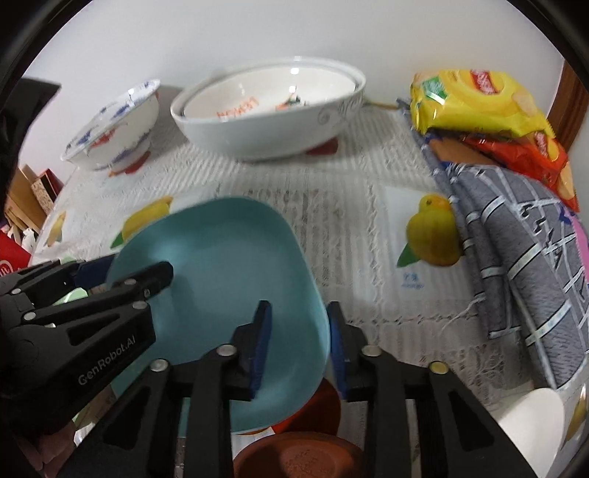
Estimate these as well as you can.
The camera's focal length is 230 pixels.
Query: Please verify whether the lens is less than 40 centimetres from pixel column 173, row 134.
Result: yes
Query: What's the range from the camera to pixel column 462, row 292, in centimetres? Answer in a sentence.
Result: From the lens, pixel column 462, row 292 is about 13.2 centimetres away.
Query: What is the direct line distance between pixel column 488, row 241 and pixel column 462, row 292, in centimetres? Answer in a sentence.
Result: The estimated distance from pixel column 462, row 292 to pixel column 488, row 241 is 4.2 centimetres.
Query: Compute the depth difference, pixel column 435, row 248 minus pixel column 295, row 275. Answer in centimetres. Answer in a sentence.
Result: The camera's distance to pixel column 435, row 248 is greater than its distance to pixel column 295, row 275 by 2.3 centimetres.
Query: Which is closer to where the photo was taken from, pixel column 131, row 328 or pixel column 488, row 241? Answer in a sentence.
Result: Checking pixel column 131, row 328 against pixel column 488, row 241, the one with less depth is pixel column 131, row 328.
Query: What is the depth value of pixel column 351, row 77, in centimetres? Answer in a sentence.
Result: The camera sees pixel column 351, row 77 at a depth of 18.3 centimetres.
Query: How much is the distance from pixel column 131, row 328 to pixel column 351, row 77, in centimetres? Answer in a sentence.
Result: The real-world distance between pixel column 131, row 328 and pixel column 351, row 77 is approximately 27.0 centimetres.
